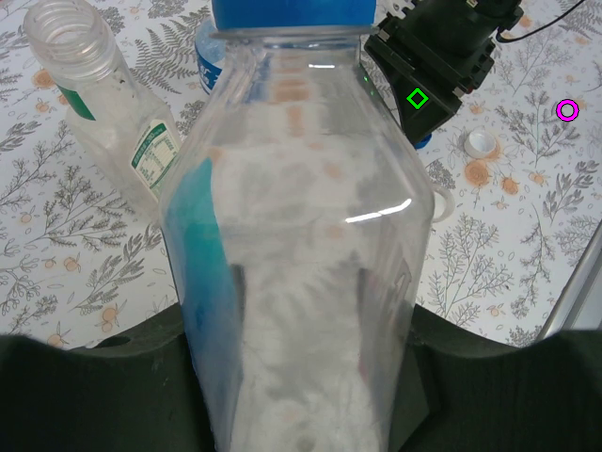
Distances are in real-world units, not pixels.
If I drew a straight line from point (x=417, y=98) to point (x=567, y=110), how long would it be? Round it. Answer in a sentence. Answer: My estimate is 26 cm.
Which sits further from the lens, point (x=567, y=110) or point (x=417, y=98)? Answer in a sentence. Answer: That's point (x=567, y=110).
